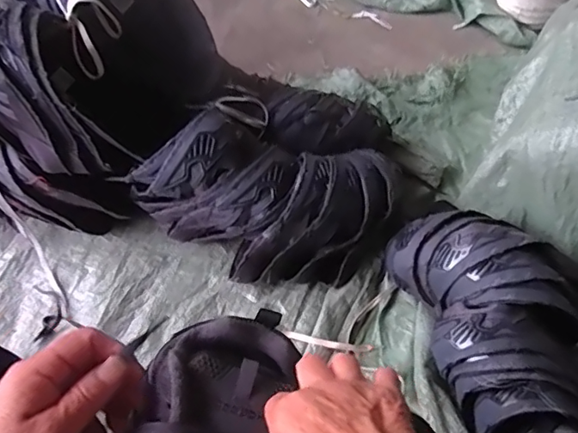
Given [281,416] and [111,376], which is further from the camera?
[111,376]

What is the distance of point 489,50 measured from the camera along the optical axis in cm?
118.2

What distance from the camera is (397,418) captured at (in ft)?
0.890

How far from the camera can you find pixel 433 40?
1221 millimetres

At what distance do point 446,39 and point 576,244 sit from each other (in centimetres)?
60.4

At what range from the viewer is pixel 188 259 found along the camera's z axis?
2.976 feet

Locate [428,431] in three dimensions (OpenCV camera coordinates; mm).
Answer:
(111, 171, 411)

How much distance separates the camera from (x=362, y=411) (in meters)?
0.271

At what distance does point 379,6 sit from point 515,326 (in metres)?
0.878

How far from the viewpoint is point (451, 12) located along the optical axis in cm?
123.7

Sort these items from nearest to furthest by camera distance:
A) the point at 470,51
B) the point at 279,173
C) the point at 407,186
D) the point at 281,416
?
the point at 281,416 < the point at 279,173 < the point at 407,186 < the point at 470,51

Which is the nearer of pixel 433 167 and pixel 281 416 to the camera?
pixel 281 416

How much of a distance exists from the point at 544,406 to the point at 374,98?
0.650 m

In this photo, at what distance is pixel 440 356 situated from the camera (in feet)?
2.355

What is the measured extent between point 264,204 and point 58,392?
49.3 cm

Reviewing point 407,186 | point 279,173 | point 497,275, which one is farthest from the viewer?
point 407,186

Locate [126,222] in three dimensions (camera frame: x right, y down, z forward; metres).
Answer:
(-0.276, 0.014, 0.914)

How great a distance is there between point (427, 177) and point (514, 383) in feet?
1.378

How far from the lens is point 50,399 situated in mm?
306

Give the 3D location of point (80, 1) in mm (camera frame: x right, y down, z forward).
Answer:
(-285, -292, 759)

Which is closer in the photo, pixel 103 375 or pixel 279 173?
pixel 103 375

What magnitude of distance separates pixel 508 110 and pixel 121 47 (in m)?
0.612

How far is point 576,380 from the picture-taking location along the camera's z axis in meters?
0.667
